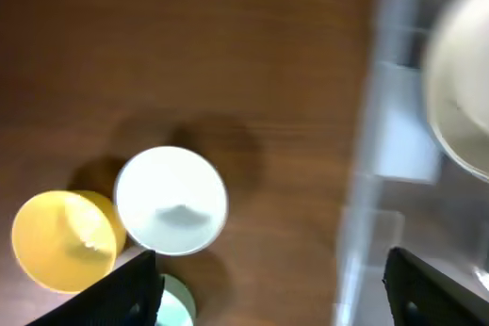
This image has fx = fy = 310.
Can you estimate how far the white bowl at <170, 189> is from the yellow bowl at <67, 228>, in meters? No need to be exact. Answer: Roughly 0.14m in a straight line.
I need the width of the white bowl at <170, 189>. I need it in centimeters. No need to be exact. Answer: 12cm wide.
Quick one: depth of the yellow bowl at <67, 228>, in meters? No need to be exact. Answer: Depth: 0.38m.
